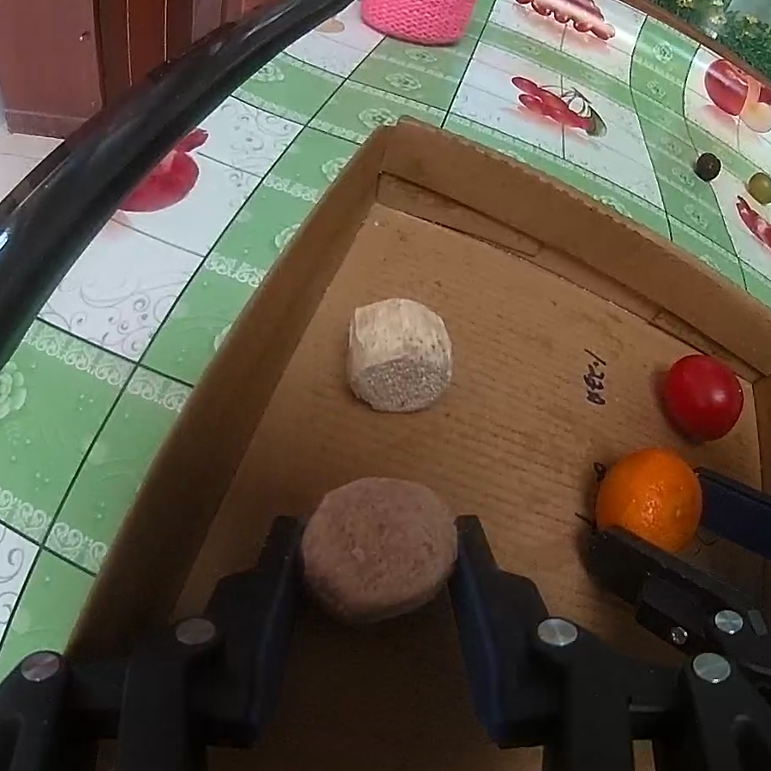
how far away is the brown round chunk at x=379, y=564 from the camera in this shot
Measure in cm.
9.8
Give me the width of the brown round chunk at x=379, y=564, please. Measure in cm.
3.1
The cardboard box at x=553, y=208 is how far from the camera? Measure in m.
0.174
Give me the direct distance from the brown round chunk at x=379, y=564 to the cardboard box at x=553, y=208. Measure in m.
0.141
